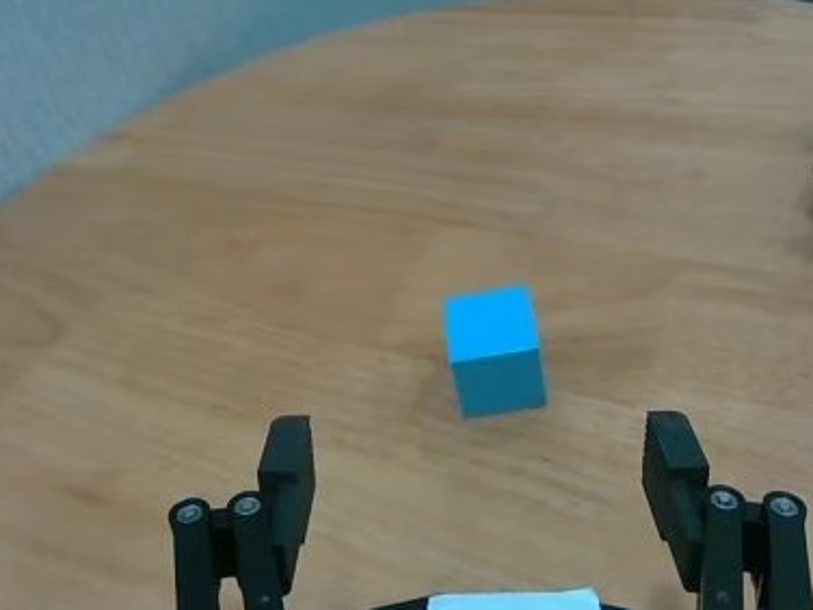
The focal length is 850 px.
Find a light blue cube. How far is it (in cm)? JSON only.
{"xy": [489, 325], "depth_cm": 28.5}
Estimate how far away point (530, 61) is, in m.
0.475
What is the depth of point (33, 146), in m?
0.468
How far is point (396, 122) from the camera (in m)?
0.450
